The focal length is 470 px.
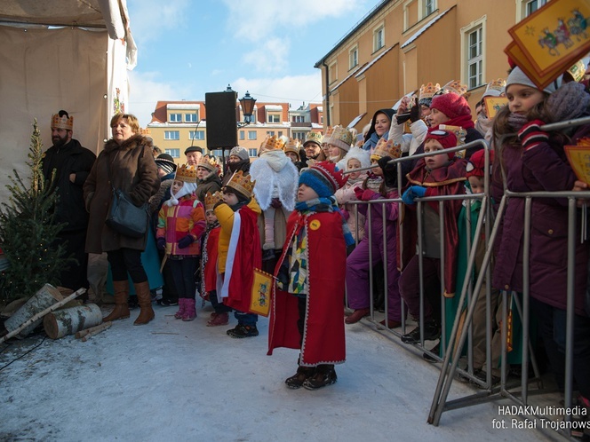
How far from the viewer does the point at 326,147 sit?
286 inches

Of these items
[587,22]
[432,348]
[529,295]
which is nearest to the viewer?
[587,22]

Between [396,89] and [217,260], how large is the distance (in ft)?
63.9

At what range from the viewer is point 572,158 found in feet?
6.89

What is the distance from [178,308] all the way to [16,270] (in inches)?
68.7

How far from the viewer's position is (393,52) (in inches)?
850

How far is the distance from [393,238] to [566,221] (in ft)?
6.44

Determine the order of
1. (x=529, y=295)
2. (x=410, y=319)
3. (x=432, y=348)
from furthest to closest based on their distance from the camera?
1. (x=410, y=319)
2. (x=432, y=348)
3. (x=529, y=295)

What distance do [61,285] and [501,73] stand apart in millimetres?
14245

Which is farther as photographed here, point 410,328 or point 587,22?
point 410,328

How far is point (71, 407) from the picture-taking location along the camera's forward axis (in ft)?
9.29

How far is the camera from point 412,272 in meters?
3.64

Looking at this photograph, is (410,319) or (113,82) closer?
(410,319)

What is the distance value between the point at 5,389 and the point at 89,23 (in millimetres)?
4831

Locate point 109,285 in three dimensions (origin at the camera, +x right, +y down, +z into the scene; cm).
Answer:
(-220, 77, 556)

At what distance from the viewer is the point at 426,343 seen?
12.6 feet

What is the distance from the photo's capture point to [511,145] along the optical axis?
2.54 m

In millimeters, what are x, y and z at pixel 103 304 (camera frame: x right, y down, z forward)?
(-2325, 1019, 5687)

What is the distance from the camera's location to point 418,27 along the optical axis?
2146 cm

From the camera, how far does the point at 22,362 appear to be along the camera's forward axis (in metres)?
3.62

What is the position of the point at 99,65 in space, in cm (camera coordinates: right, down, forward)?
(-255, -204, 612)

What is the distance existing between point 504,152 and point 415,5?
72.2ft

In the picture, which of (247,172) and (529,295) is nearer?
(529,295)
